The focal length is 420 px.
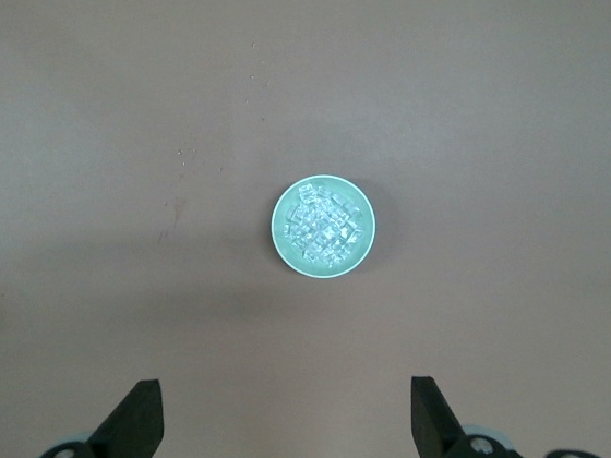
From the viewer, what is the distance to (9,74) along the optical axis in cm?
58.4

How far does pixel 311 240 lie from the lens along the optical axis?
578mm

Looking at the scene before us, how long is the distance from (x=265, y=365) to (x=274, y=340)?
41 mm

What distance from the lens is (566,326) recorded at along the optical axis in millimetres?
610

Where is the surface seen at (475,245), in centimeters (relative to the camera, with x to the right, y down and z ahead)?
(24.3, 2.4, 59.8)

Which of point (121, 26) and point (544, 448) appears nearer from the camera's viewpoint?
point (121, 26)

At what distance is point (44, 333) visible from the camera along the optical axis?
0.627 metres

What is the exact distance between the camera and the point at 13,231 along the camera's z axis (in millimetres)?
610

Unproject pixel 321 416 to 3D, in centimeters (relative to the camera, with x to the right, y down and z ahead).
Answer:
(2.4, 28.3, 63.5)

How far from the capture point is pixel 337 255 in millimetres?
578

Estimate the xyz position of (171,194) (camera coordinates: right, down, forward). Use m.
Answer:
(-0.188, -0.048, 0.599)

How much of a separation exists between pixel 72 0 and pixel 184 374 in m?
0.544

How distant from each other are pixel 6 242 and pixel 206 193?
0.302 m

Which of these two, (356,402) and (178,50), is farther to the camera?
(356,402)

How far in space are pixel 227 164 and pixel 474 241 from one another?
1.201ft

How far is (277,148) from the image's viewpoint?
0.588 m

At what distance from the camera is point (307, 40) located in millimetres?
570

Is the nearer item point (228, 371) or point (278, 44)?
point (278, 44)

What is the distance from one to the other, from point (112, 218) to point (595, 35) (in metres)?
0.713

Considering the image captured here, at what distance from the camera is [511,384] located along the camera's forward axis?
622 millimetres

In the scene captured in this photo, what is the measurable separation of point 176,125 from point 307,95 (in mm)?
186
